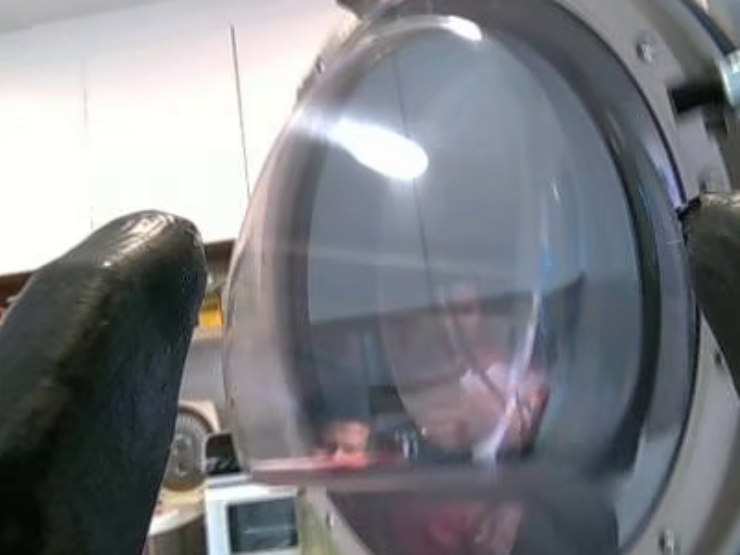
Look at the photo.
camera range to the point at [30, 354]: 7 cm
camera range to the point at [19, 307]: 7 cm
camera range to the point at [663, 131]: 32 cm
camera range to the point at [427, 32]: 46 cm
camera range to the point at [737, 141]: 30 cm
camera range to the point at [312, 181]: 57 cm
